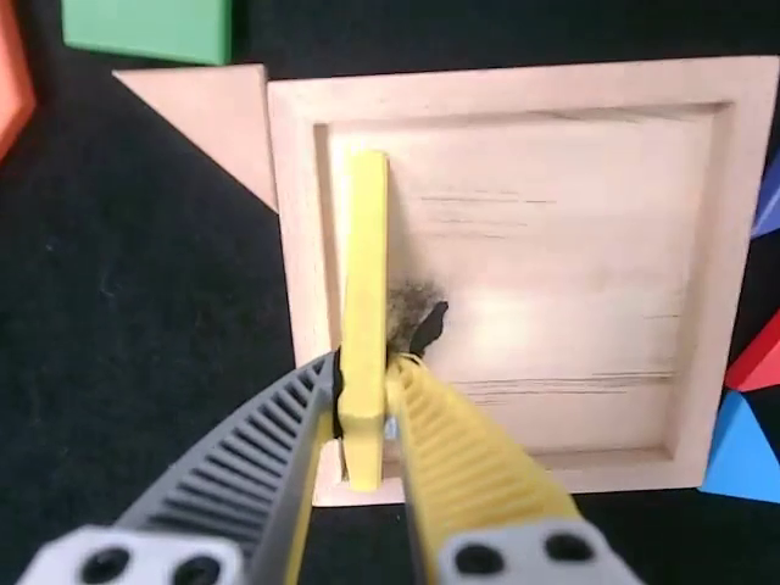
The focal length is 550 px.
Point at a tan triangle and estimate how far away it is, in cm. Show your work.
Position in the image: (219, 116)
Edge pixels: (194, 143), (261, 65)
Size in pixels = √((261 - 194)² + (143 - 65)²) = 103 px
Physical size ≈ 2.4 cm
Distance = focal length × physical size / size in pixels = 550 × 2.4 / 103 = 12.8 cm
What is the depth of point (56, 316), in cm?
14.9
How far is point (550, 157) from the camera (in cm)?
13.6
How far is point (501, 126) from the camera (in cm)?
13.2
